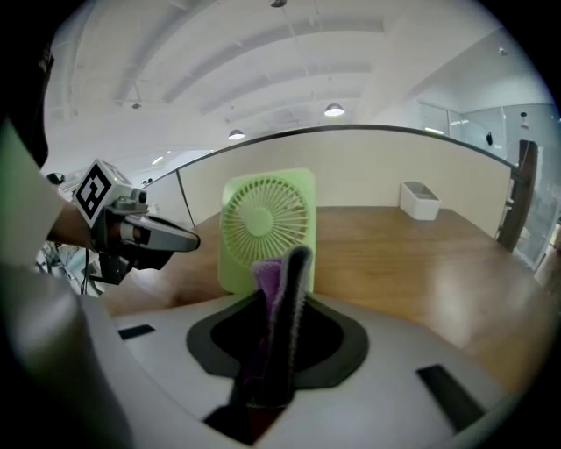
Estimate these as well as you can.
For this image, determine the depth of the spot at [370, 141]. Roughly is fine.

Approximately 13 inches

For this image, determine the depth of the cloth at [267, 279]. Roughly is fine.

Approximately 4 inches

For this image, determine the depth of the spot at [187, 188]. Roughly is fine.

Approximately 24 inches

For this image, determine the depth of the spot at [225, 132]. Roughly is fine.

Approximately 177 inches

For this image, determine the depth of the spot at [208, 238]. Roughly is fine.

Approximately 14 inches

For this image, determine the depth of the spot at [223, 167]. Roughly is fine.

Approximately 20 inches

